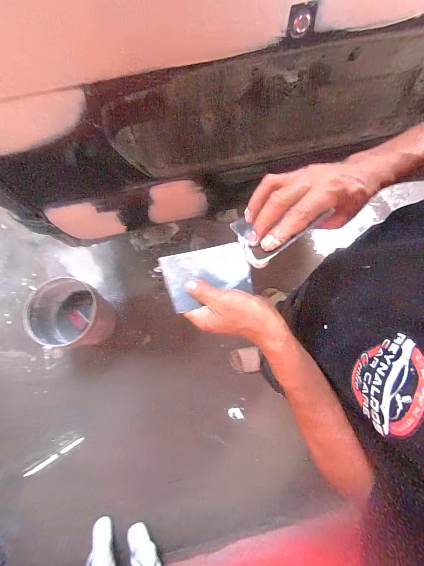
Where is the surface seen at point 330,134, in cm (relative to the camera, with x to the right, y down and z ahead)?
(32.4, -41.0, 69.0)

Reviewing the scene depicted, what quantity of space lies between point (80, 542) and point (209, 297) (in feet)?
5.257

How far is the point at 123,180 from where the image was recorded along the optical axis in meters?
0.653

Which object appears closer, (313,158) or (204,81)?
(204,81)

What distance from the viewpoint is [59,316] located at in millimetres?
1149

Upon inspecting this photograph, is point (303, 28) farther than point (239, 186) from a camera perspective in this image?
No

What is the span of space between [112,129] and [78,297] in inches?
36.36

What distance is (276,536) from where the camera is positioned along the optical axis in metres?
1.056

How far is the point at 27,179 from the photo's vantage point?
0.574 metres

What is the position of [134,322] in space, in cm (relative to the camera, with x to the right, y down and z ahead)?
(-41.7, 20.6, 132.5)

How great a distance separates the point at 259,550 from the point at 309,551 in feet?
0.738

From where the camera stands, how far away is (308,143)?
2.287 ft

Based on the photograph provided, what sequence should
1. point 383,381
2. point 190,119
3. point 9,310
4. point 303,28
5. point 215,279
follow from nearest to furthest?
point 383,381 < point 215,279 < point 303,28 < point 190,119 < point 9,310

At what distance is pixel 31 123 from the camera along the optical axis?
0.465 meters

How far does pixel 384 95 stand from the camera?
0.614 meters

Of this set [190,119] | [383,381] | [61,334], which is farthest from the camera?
[61,334]

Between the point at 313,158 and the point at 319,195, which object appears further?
the point at 313,158

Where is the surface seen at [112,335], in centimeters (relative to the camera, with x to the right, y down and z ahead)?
(-51.6, 26.5, 128.1)

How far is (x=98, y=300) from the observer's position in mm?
1294

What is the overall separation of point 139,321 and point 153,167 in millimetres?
891

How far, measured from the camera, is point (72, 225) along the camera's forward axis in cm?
76.2

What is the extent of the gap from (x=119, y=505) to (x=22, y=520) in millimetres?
438

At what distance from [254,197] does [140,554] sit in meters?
1.405
